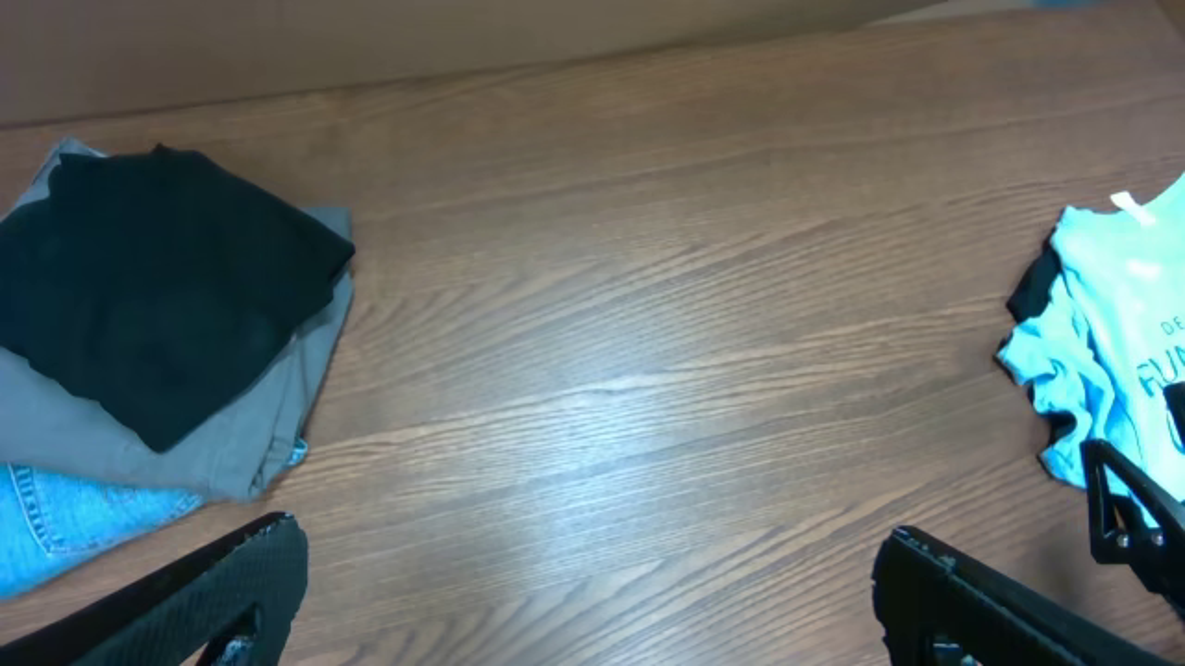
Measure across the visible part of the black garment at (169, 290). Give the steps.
True span: about 19.0 cm
Endpoints: (37, 201), (270, 359)
Span in pixels = sqrt((270 - 37)^2 + (359 - 201)^2) = 282 px
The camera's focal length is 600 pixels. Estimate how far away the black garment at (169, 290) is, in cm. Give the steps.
Distance = focal length * true span / span in pixels = 600 * 19.0 / 282 = 40.4 cm
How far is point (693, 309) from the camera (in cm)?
59.6
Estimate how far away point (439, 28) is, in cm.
58.5
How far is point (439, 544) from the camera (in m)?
0.499
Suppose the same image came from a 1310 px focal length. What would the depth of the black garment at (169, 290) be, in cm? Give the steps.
Distance = focal length * true span / span in pixels = 1310 * 19.0 / 282 = 88.3 cm
